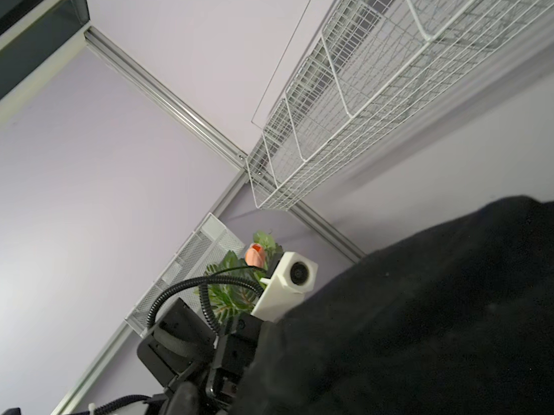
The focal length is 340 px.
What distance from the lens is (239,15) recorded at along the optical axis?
537mm

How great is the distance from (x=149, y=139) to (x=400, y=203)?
1.974ft

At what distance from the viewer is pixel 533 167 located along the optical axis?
0.507 meters

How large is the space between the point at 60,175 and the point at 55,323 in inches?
12.74

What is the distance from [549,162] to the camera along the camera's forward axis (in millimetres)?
491

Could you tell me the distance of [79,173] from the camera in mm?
753

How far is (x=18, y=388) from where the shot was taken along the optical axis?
60.9 centimetres

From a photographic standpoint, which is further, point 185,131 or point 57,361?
point 185,131

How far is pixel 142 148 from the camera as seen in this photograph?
0.827 m

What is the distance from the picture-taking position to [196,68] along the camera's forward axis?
2.354 ft

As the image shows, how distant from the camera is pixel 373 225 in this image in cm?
81.3

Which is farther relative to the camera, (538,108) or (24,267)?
(24,267)

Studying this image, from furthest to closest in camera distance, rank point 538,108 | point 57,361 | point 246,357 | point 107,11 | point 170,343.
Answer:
point 107,11 → point 57,361 → point 538,108 → point 170,343 → point 246,357

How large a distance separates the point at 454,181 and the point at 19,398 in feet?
2.955

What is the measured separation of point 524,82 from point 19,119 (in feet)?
3.108

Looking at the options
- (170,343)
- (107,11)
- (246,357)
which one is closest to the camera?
(246,357)

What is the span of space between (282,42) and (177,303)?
0.397 metres

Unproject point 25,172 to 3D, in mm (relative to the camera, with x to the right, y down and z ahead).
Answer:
(-595, -79, 706)

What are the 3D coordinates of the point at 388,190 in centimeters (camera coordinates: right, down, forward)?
(20.6, -3.1, 70.8)

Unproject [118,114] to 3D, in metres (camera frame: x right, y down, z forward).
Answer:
(-0.414, -0.228, 0.824)

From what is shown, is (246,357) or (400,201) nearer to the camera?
(246,357)

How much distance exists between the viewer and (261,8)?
503mm

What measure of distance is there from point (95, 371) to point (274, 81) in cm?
65.8
